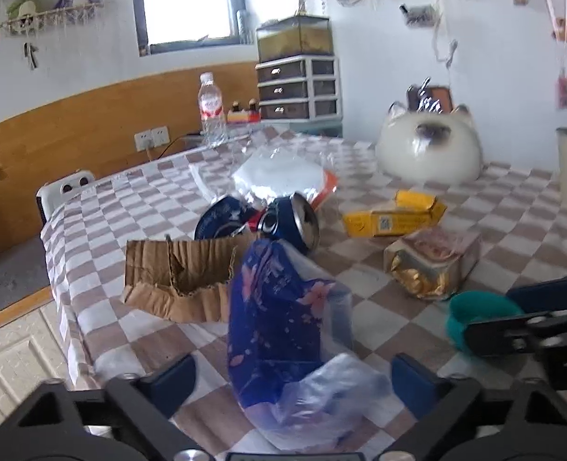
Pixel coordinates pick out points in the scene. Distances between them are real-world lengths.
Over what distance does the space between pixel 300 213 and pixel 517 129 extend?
1.04 m

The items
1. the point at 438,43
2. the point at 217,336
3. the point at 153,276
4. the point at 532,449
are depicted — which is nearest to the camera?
the point at 532,449

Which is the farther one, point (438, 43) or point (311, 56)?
point (311, 56)

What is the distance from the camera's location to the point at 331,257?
0.30 m

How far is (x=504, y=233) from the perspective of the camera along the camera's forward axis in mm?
304

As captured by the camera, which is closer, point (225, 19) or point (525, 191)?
point (525, 191)

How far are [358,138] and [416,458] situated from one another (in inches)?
60.44

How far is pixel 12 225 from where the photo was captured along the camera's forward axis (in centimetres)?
117.6

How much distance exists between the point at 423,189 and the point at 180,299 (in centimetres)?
36.1

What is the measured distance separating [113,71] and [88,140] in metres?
0.34

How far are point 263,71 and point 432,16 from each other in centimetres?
78.2

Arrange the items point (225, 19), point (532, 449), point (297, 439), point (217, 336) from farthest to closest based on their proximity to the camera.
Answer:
point (225, 19) → point (217, 336) → point (297, 439) → point (532, 449)

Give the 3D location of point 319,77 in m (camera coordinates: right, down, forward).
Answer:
(0.147, -0.651, 1.372)

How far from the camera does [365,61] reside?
4.287ft

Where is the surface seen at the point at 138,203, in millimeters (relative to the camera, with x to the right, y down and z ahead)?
(-249, -52, 565)

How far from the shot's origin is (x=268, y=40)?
56.28 inches

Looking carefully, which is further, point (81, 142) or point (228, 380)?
point (81, 142)

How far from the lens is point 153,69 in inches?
57.61

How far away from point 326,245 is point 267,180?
10.0 cm

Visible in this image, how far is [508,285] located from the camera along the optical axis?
0.735ft

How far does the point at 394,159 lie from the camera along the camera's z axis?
1.644 feet

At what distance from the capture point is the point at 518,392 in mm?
74

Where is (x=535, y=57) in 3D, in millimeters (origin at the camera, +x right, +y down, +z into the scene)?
(767, -579, 778)
